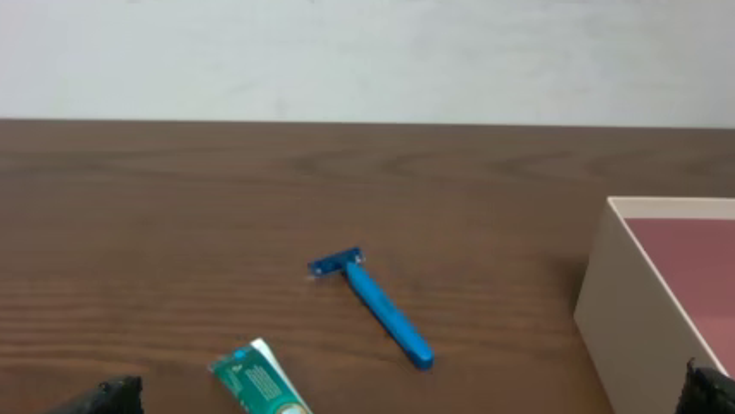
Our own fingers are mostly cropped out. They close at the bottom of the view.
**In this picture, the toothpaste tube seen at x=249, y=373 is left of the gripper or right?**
left

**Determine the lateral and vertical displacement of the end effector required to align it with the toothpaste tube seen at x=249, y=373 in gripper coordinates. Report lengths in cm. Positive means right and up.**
(-8.0, -14.1)

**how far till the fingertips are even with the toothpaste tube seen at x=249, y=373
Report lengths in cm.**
15.7

